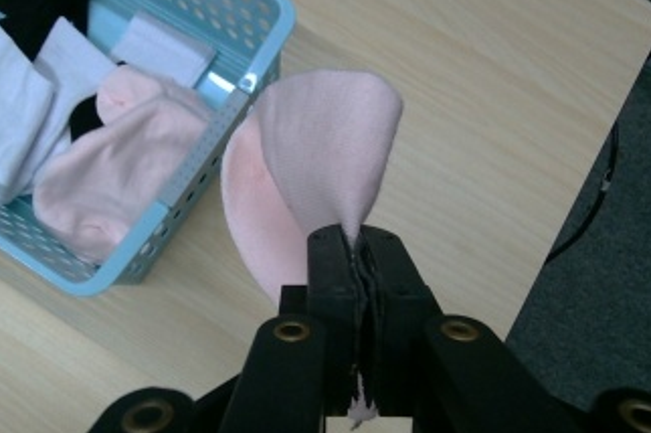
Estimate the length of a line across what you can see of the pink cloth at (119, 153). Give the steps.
Real size ≈ 12.4 cm
Endpoints: (57, 238), (170, 85)
Apparent size = √((170 - 57)² + (238 - 85)²) = 190 px
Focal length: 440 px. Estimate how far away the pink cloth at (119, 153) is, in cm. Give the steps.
Distance from the camera = focal length · real size / apparent size = 440 · 12.4 / 190 = 28.7 cm
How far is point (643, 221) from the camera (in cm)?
102.3
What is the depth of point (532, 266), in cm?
32.7
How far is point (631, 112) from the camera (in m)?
1.06
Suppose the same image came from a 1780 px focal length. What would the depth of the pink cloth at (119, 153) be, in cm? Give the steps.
Distance from the camera = focal length · real size / apparent size = 1780 · 12.4 / 190 = 116.2 cm
